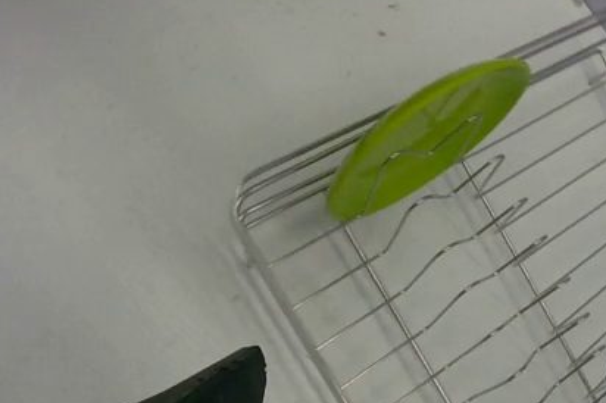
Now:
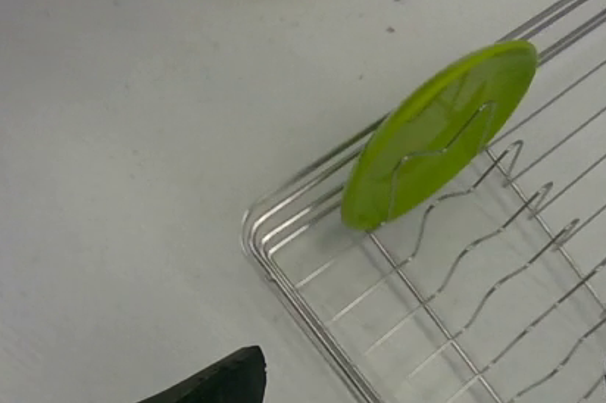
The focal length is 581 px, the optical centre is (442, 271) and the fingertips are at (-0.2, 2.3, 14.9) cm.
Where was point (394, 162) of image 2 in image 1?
[385, 156]
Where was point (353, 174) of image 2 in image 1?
[347, 161]
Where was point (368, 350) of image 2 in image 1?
[326, 342]
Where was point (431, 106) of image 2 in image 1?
[420, 111]
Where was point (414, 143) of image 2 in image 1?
[403, 142]
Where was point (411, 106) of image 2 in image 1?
[411, 105]
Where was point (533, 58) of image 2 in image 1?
[525, 78]
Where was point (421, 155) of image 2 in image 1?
[409, 153]
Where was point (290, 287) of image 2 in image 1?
[263, 268]
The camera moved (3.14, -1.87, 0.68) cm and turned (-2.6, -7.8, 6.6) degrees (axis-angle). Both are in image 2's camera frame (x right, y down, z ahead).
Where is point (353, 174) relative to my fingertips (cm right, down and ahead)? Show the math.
In image 1: (347, 161)
Lens distortion: small
Without the rotation = (347, 161) rotated by (2.6, 7.8, -6.6) degrees = (413, 142)
Shift in x = 413 - 353 = 60 px
Pixels from centre = 413 - 442 = -29 px
Depth = (focal length * move right - pixels from centre * move ahead) / shift = (581 * 3.14 - (-29) * 0.68) / 60 = (1824.34 - (-19.72)) / 60 = 1844.06 / 60 = 30.7 cm
Right of the camera = (x - centre x) * depth / focal length = (353 - 442) * 30.7 / 581 = -4.7 cm
Down from the camera = (y - centre y) * depth / focal length = (174 - 271) * 30.7 / 581 = -5.1 cm
From the fingertips = (right, down, depth) - fingertips = (-4.7, -5.1, 30.7) - (-0.2, 2.3, 14.9) = (-4.5, -7.4, 15.8) cm
Would the fingertips close on that exact spot? no
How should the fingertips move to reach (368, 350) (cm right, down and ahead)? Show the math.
In image 1: (326, 342)
Lens distortion: small
Without the rotation = (326, 342) rotated by (2.6, 7.8, -6.6) degrees = (414, 323)
Shift in x = 414 - 368 = 46 px
Pixels from centre = 414 - 442 = -28 px
Depth = (focal length * move right - pixels from centre * move ahead) / shift = (581 * 3.14 - (-28) * 0.68) / 46 = (1824.34 - (-19.04)) / 46 = 1843.38 / 46 = 40.1 cm
Right of the camera = (x - centre x) * depth / focal length = (368 - 442) * 40.1 / 581 = -5.1 cm
Down from the camera = (y - centre y) * depth / focal length = (350 - 271) * 40.1 / 581 = 5.5 cm
From the fingertips = (right, down, depth) - fingertips = (-5.1, 5.5, 40.1) - (-0.2, 2.3, 14.9) = (-4.9, 3.2, 25.2) cm
Would the fingertips close on that exact spot? no
